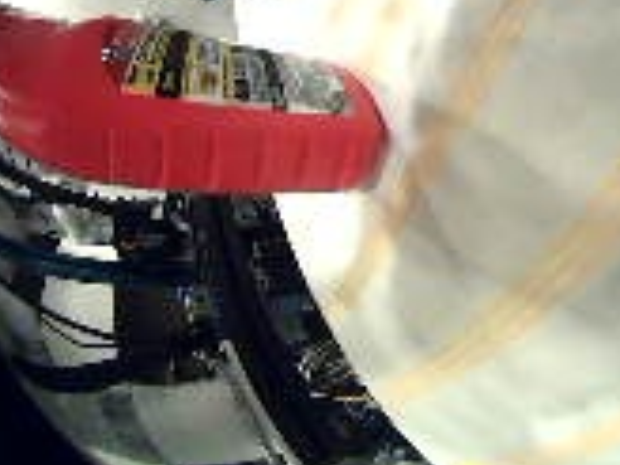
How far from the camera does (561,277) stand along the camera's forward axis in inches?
2.86

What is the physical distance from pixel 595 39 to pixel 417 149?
0.275ft

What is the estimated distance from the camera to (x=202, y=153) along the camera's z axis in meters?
0.098

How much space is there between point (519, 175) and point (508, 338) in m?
0.064

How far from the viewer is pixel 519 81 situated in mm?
65

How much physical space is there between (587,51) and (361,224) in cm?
13.7

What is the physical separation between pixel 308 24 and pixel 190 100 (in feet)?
0.558

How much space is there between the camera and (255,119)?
9.7 cm

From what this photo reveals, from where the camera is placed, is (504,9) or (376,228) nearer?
(504,9)

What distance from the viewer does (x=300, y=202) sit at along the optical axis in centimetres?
23.2

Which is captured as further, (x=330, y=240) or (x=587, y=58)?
(x=330, y=240)

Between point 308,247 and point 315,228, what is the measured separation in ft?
0.074

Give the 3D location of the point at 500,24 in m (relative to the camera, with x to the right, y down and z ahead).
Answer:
(0.062, -0.068, 0.064)

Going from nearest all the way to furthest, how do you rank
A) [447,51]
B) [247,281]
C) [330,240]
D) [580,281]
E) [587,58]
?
[587,58]
[580,281]
[447,51]
[330,240]
[247,281]

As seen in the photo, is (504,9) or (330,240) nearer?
(504,9)

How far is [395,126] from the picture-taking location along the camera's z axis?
12.5 centimetres

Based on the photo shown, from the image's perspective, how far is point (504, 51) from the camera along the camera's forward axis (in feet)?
0.217

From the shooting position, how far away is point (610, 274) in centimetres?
5.8

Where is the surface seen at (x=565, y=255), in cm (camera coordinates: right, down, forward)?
(7.3, 1.6, 6.9)

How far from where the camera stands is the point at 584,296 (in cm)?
6.7

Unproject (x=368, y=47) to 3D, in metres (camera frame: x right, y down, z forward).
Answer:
(0.026, -0.098, 0.133)

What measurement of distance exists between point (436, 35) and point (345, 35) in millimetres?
81

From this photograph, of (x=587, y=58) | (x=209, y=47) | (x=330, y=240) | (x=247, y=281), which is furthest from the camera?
(x=247, y=281)
